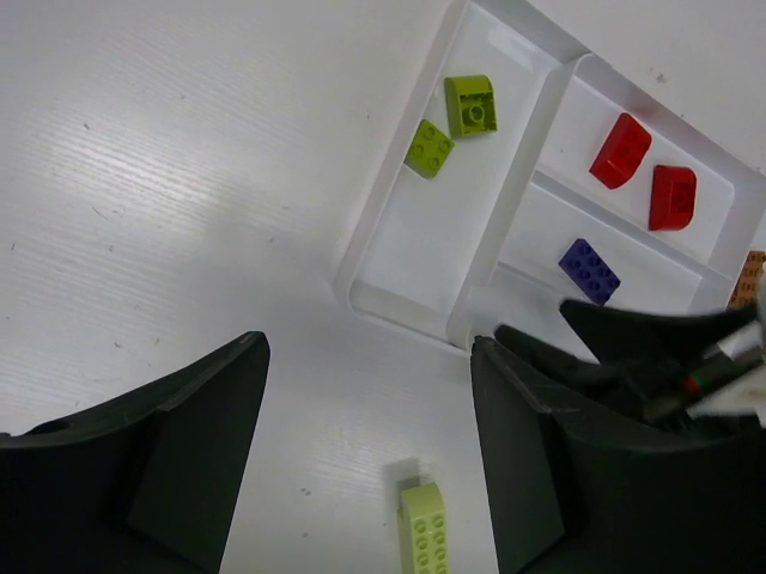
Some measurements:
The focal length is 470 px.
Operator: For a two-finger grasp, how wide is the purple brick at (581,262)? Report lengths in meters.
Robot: 0.031 m
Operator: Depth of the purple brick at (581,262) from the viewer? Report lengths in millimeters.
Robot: 424 mm
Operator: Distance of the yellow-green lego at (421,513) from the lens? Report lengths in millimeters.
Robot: 387 mm
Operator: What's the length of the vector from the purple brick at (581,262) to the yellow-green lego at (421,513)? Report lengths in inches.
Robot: 10.2 in
